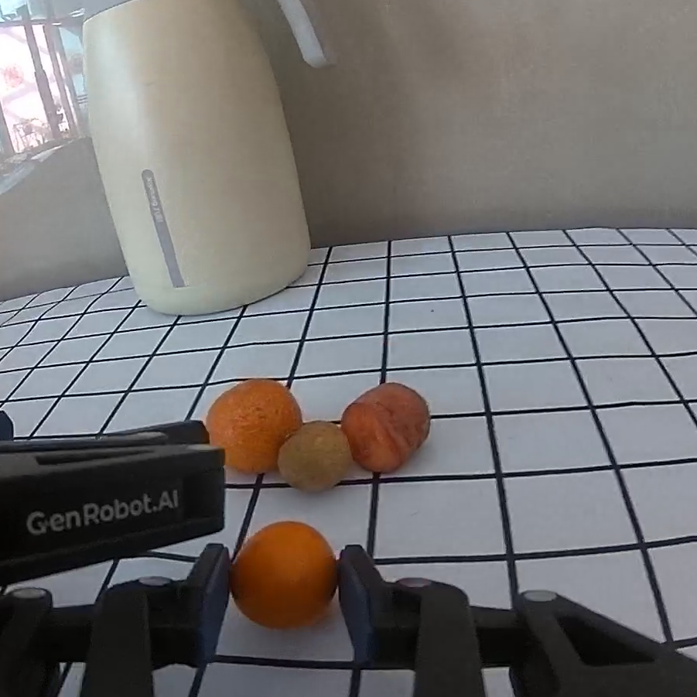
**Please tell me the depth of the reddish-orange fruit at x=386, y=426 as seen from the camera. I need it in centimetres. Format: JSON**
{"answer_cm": 20.5}

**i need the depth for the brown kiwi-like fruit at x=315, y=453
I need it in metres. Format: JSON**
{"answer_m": 0.207}

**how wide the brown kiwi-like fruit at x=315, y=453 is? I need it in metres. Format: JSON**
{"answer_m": 0.027}

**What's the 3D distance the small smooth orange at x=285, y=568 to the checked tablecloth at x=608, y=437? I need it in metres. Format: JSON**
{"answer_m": 0.151}

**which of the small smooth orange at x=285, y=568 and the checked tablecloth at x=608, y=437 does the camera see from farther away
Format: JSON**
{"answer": "checked tablecloth"}

